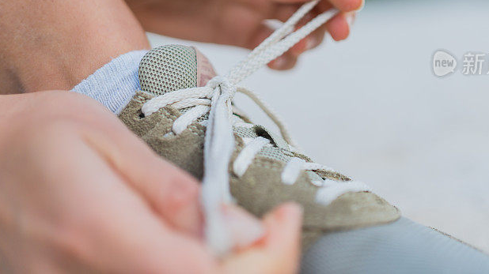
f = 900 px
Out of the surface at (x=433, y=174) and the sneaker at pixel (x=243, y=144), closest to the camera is the sneaker at pixel (x=243, y=144).
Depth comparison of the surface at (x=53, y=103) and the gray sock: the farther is the gray sock.
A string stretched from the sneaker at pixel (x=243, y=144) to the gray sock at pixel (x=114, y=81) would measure 9.6 centimeters.
